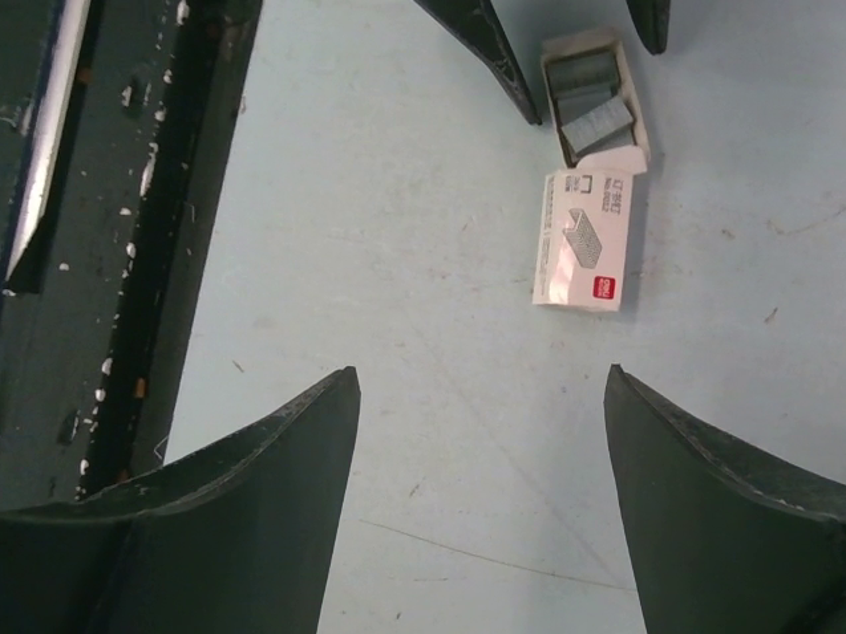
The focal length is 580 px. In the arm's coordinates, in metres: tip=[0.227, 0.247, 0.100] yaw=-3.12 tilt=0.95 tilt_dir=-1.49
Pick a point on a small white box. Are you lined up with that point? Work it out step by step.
Small white box: at (587, 191)
Spot straight below the gripper: (499, 369)
Gap right in the image ≈ 0.036 m
Gap up in the image ≈ 0.069 m
Image right, in the arm's axes = (cos(yaw), sin(yaw)) = (cos(-3.12), sin(-3.12)) = (-1.000, -0.022)
Image up, in the arm's axes = (-sin(yaw), cos(yaw)) = (0.022, -1.000)
Move = gap right * image right + gap up * image up = 0.036 * (-1.000, -0.022) + 0.069 * (0.022, -1.000) = (-0.034, -0.070) m
New position = tip + move = (0.227, 0.247) + (-0.034, -0.070) = (0.193, 0.177) m
Length of the move = sqrt((-0.034)^2 + (-0.070)^2) = 0.078 m
Lined up (within 0.02 m)? 0.078 >= 0.02, so no
